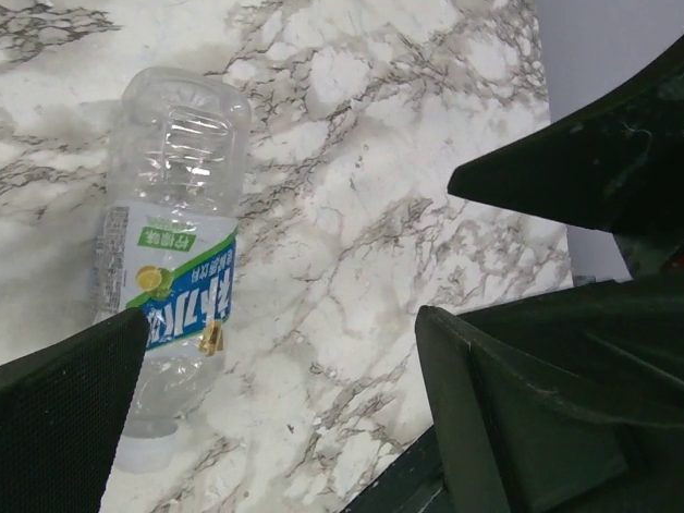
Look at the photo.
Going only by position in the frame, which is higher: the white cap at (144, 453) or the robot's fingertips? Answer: The robot's fingertips are higher in the frame.
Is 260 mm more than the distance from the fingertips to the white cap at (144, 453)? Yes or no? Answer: Yes.
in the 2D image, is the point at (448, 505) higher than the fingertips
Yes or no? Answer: No.
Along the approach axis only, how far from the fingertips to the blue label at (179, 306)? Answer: The approach-axis offset between the TCP and the blue label at (179, 306) is 4 cm.
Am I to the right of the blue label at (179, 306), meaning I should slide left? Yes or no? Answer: Yes.
